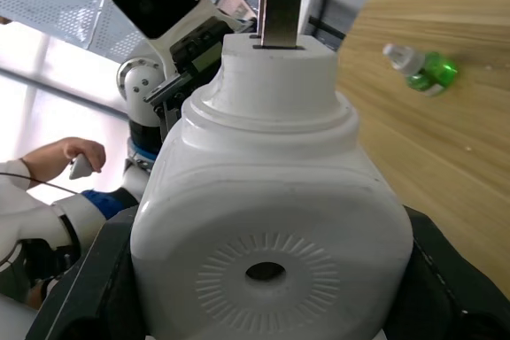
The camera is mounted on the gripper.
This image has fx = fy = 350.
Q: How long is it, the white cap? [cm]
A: 4.7
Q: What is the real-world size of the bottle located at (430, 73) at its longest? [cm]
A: 8.4
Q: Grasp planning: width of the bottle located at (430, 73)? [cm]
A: 3.8
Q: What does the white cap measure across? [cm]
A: 2.6
